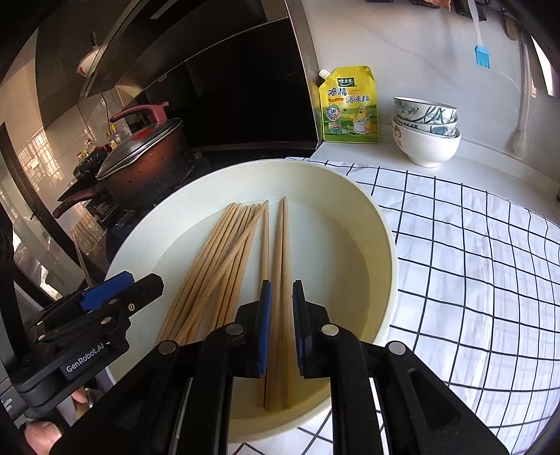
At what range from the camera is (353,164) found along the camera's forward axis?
337mm

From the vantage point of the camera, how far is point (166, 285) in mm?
231

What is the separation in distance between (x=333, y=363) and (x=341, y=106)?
1.536 ft

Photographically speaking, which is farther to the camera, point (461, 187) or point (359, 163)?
point (359, 163)

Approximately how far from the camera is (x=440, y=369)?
12.3cm

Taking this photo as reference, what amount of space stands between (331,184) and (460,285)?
18.1 centimetres

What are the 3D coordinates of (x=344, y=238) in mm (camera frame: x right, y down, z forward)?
(66, 0, 218)

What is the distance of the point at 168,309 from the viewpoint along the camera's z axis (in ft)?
0.68

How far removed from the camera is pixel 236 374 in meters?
0.07

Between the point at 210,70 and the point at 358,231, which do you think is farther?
the point at 210,70

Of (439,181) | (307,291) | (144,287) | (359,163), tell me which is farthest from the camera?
(359,163)

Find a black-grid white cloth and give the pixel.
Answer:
[472,252]

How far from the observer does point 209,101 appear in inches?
18.18

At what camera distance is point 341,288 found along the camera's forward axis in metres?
0.18

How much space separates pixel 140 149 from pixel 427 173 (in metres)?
0.47

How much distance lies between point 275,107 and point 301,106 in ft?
0.20

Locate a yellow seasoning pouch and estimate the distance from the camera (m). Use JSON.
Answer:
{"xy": [350, 105], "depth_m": 0.377}

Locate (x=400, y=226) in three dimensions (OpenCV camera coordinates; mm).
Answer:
(149, -15, 240)

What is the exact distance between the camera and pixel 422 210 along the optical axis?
245 millimetres
